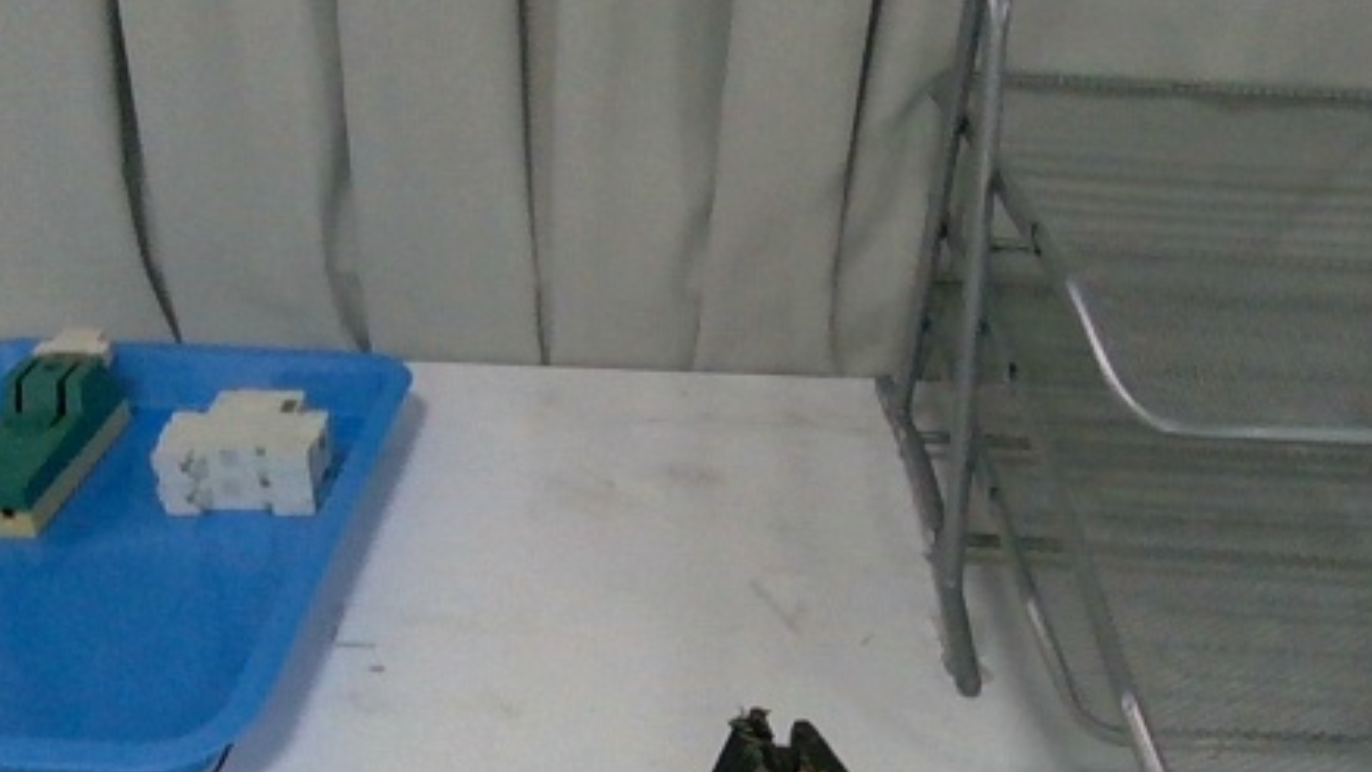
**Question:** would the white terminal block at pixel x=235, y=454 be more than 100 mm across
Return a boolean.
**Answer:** false

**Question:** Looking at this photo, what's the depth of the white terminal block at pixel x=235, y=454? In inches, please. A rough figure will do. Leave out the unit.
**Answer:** 24

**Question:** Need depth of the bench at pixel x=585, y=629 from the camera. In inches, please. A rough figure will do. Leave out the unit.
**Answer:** 21

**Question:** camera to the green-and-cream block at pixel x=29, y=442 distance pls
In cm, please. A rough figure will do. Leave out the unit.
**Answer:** 61

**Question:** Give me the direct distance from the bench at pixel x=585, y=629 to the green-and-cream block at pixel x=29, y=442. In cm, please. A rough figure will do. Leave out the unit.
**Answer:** 30

